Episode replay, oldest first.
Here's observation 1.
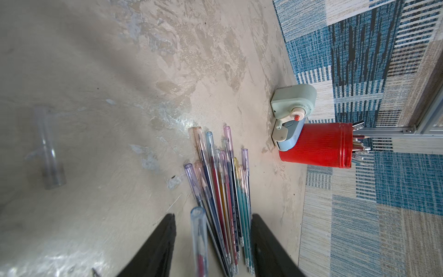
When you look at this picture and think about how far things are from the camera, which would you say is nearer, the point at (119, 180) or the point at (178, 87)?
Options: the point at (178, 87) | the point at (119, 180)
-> the point at (119, 180)
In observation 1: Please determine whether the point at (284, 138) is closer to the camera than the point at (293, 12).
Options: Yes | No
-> Yes
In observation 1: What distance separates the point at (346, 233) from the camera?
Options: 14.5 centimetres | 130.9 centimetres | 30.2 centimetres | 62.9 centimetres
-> 62.9 centimetres
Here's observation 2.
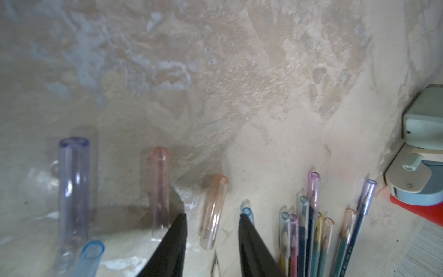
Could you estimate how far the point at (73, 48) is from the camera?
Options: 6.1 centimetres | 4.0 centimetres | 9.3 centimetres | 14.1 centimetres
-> 6.1 centimetres
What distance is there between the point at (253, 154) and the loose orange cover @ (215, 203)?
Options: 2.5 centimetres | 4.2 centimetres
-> 4.2 centimetres
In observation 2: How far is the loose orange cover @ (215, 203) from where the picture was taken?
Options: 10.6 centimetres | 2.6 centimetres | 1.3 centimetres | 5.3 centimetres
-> 10.6 centimetres
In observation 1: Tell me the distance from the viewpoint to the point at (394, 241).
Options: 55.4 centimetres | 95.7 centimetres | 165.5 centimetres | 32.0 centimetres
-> 55.4 centimetres
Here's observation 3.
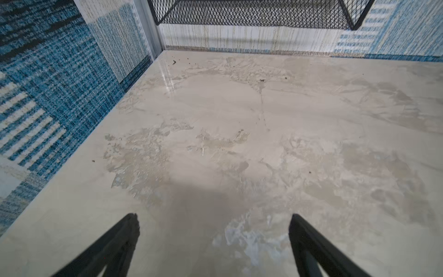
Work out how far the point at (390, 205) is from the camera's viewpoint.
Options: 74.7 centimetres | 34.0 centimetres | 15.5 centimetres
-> 15.5 centimetres
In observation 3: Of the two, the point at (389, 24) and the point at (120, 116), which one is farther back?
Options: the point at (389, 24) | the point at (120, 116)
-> the point at (389, 24)
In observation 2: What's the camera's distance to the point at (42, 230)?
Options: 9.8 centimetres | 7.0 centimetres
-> 7.0 centimetres
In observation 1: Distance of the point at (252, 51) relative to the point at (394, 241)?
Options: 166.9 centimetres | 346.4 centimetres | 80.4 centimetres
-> 80.4 centimetres
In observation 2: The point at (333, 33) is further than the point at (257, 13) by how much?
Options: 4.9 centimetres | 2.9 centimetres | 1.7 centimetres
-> 2.9 centimetres
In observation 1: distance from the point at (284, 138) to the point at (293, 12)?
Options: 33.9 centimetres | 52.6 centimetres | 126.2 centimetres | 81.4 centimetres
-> 33.9 centimetres
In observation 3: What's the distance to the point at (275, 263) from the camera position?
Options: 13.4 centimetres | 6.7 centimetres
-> 13.4 centimetres
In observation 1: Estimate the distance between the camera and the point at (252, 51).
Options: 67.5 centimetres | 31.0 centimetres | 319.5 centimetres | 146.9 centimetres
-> 31.0 centimetres
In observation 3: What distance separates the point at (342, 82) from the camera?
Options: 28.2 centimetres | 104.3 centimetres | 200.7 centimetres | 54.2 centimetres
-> 28.2 centimetres
